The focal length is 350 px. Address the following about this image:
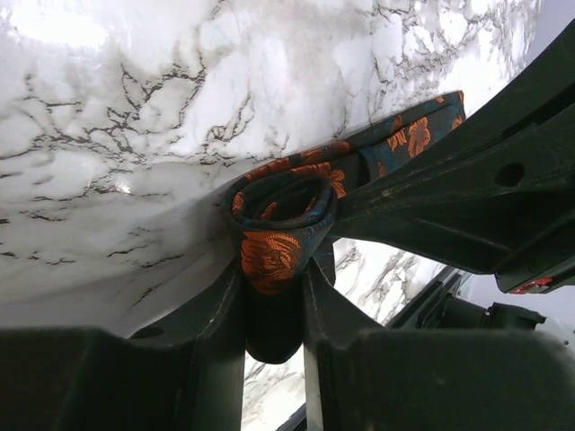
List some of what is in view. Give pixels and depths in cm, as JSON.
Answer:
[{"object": "coil", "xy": [283, 211], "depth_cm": 14.5}]

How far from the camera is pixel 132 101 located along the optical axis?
4.23 inches

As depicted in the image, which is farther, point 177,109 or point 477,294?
point 477,294

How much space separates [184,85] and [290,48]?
5.8 cm

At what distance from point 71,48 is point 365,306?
283 mm

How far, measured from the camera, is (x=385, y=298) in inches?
13.82

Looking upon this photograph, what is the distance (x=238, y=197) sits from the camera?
13.3 cm

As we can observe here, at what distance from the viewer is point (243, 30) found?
0.435 feet

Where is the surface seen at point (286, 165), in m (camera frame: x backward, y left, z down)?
(-0.165, 0.002, -0.025)

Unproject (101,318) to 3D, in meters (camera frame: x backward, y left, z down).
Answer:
(-0.119, 0.064, 0.034)

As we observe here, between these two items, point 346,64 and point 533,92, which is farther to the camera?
point 346,64

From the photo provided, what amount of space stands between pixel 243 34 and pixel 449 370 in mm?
136

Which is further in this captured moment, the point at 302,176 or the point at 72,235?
the point at 302,176

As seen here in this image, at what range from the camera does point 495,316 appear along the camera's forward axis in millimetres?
498

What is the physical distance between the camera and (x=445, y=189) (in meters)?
0.131

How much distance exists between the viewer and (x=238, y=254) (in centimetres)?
11.8

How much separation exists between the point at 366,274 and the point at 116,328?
210 mm

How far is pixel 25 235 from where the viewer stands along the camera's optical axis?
0.095 metres
